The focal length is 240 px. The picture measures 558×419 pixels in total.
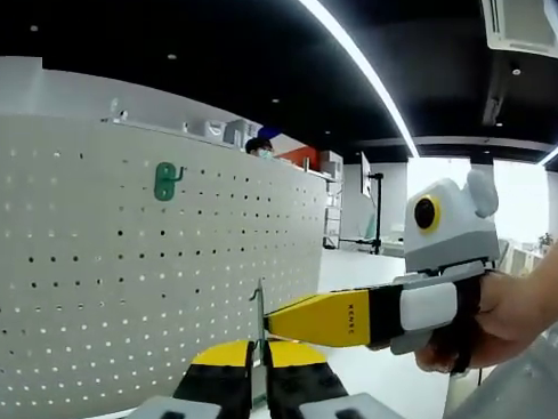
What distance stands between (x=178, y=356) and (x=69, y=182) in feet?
0.85

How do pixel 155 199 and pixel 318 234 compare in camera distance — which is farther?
pixel 318 234

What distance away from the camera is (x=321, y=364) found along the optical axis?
0.247 feet

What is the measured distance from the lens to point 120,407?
0.18 metres

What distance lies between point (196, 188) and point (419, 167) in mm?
5766

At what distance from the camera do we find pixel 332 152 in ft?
15.99

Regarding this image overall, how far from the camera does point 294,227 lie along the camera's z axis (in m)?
0.45

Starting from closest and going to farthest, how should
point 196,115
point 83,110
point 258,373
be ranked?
1. point 258,373
2. point 83,110
3. point 196,115

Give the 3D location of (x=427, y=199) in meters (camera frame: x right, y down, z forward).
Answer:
(0.110, -0.009, 0.155)

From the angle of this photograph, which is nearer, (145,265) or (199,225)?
(145,265)

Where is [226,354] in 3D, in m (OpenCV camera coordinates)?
(-0.020, 0.059, 0.084)

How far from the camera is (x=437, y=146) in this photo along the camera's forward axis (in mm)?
4480

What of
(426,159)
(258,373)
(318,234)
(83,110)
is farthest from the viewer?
(426,159)

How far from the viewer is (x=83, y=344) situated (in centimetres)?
16.7

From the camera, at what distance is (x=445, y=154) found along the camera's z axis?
14.790 ft

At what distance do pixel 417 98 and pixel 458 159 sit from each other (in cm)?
250.5

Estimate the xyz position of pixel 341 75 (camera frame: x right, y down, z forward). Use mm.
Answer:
(848, -1740, 2733)

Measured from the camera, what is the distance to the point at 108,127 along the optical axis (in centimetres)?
19.6

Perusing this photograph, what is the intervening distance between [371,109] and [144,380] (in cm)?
417.0

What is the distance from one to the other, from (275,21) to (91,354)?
258.1 centimetres

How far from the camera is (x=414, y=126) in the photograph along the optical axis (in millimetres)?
3936

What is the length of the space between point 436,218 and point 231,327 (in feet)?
1.05

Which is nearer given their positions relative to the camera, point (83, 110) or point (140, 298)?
point (140, 298)
